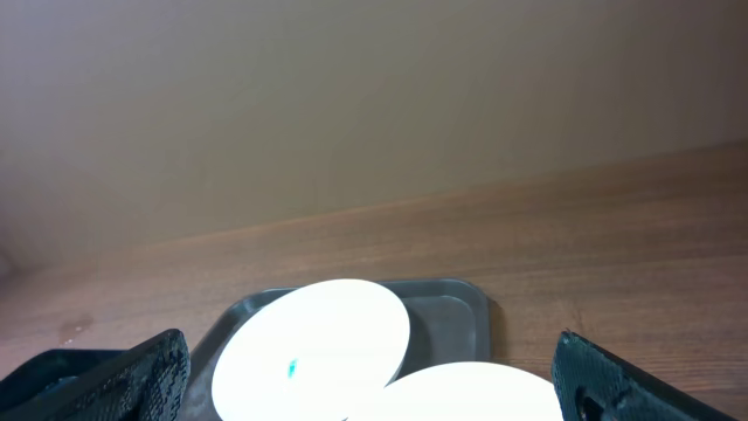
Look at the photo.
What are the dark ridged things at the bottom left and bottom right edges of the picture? They are the fingers of the gripper.
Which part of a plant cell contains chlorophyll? The chloroplast
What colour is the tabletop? The tabletop is brown.
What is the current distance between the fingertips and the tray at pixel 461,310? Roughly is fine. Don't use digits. Two hundred eighty-nine millimetres.
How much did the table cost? The photo can't tell us what the table cost.
